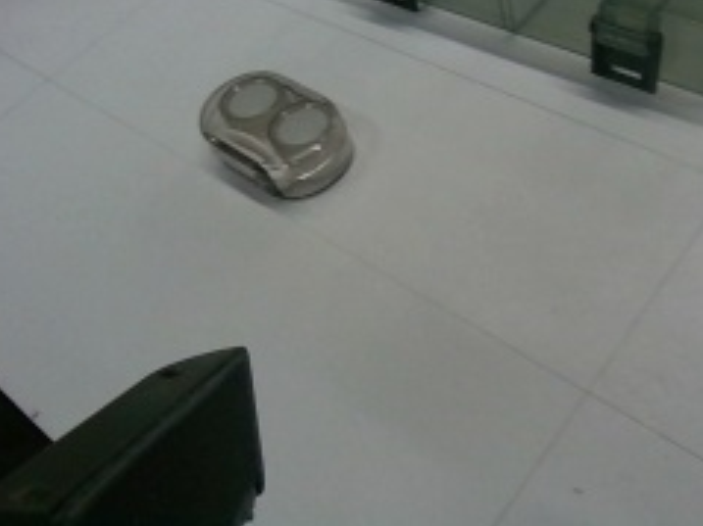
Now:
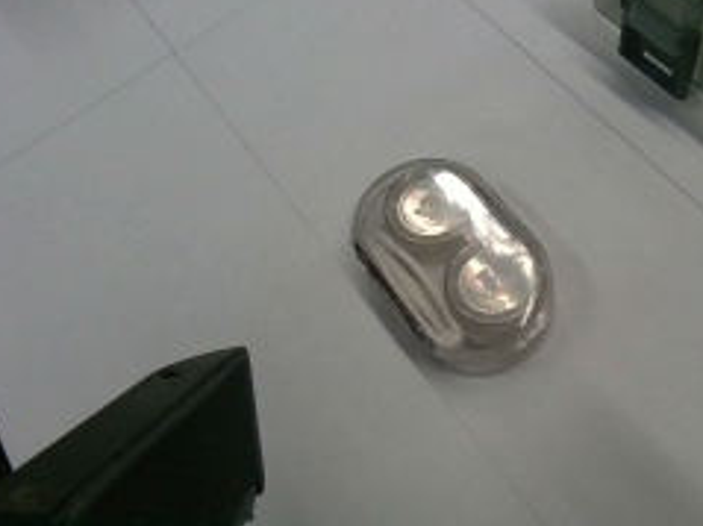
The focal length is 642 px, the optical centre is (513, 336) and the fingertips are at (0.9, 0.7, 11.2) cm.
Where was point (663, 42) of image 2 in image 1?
out of view
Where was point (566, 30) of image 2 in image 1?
out of view
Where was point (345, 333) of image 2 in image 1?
[213, 204]
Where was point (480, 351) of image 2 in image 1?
[306, 177]
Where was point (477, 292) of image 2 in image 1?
[293, 135]
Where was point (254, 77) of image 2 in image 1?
[113, 78]
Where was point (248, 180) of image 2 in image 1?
[121, 138]
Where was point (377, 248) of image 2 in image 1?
[222, 134]
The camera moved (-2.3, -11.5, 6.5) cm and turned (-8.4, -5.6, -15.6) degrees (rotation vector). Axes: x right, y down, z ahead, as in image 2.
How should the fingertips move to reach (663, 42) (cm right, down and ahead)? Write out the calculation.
Match in image 1: out of view, so can't triangulate
Depth ≈ 17.9 cm
Right of the camera = (x - centre x) × depth / focal length = (663 - 513) × 17.9 / 642 = 4.2 cm
Down from the camera = (y - centre y) × depth / focal length = (42 - 336) × 17.9 / 642 = -8.2 cm
Offset = (right, down, depth) - fingertips = (4.2, -8.2, 17.9) - (0.9, 0.7, 11.2) = (3.3, -8.9, 6.7) cm
If I closed now, would that point be between the fingertips? no
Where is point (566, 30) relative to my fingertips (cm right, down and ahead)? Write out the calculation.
Match in image 1: out of view, so can't triangulate
Depth ≈ 21.4 cm
Right of the camera = (x - centre x) × depth / focal length = (566 - 513) × 21.4 / 642 = 1.8 cm
Down from the camera = (y - centre y) × depth / focal length = (30 - 336) × 21.4 / 642 = -10.2 cm
Offset = (right, down, depth) - fingertips = (1.8, -10.2, 21.4) - (0.9, 0.7, 11.2) = (0.9, -10.9, 10.2) cm
If I closed now, would that point be between the fingertips? no
